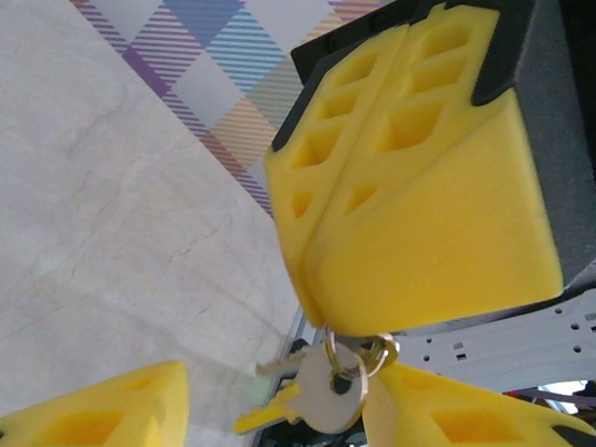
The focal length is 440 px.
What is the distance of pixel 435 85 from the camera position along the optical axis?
76mm

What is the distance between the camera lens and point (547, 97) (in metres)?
0.069

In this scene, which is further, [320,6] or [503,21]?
[320,6]

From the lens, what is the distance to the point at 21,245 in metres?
0.364

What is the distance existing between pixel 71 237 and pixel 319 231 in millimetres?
404

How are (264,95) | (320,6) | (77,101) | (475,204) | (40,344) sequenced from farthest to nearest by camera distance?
(264,95), (320,6), (77,101), (40,344), (475,204)

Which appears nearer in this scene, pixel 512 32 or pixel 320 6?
pixel 512 32

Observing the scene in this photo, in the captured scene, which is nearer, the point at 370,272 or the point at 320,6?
the point at 370,272

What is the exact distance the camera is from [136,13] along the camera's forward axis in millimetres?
626

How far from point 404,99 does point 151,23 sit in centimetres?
66.2

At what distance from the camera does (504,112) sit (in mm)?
57

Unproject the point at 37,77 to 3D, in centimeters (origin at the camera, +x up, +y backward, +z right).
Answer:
(16.3, -46.5, -29.1)

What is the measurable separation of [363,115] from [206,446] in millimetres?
406

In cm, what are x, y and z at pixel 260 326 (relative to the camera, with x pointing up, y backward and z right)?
(-12.7, -53.8, -4.6)

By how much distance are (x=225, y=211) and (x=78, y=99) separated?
9.02 inches

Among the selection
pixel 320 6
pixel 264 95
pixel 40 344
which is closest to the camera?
pixel 40 344

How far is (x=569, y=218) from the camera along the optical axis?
0.068 metres

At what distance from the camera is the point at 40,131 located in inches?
17.10

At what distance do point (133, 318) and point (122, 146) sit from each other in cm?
21.8

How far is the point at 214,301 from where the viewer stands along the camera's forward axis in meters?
0.500

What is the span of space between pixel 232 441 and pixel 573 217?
43.0cm

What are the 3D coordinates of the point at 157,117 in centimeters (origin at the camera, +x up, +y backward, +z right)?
(14.7, -59.1, -19.5)

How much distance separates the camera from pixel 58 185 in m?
0.420
